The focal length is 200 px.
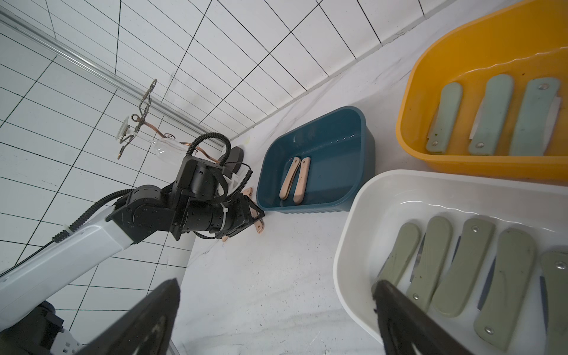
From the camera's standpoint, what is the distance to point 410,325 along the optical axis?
7.0cm

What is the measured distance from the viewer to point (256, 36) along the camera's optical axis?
483 millimetres

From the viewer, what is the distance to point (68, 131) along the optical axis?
0.630 metres

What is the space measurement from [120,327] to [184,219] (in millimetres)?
289

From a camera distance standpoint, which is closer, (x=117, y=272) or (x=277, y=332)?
(x=277, y=332)

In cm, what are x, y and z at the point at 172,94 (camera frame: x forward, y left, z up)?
(74.7, 38.8, 29.0)

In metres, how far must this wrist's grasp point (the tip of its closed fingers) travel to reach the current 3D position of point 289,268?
0.310

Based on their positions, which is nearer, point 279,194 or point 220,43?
point 279,194

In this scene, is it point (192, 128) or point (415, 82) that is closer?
point (415, 82)

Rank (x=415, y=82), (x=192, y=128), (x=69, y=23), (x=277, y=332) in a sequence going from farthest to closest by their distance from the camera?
1. (x=192, y=128)
2. (x=69, y=23)
3. (x=277, y=332)
4. (x=415, y=82)

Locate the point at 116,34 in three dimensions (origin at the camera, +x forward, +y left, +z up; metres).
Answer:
(0.562, 0.452, 0.378)

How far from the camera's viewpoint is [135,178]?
0.728 meters

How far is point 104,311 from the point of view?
2.019ft

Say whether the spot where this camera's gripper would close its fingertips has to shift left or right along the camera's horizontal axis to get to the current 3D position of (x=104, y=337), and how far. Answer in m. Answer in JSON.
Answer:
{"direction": "left", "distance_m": 0.055}

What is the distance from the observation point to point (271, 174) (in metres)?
0.475

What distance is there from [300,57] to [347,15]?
0.436 feet

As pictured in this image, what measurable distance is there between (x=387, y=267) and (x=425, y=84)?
0.766 ft

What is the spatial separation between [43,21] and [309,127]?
2.736ft

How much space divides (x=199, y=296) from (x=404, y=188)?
2.032 feet

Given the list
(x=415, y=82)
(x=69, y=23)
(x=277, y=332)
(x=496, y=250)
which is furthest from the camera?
(x=69, y=23)

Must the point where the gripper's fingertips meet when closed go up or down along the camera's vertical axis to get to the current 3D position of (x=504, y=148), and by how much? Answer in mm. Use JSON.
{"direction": "up", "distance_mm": 79}

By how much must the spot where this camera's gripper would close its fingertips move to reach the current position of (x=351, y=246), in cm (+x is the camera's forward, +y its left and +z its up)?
(16.1, -9.7, -3.2)

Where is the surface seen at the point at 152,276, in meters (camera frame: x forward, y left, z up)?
(0.710, 0.441, -0.329)

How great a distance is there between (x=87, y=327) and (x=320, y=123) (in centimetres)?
84.3

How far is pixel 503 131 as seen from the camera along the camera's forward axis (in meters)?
0.218

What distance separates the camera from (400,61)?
363 mm

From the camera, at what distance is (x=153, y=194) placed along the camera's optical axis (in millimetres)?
315
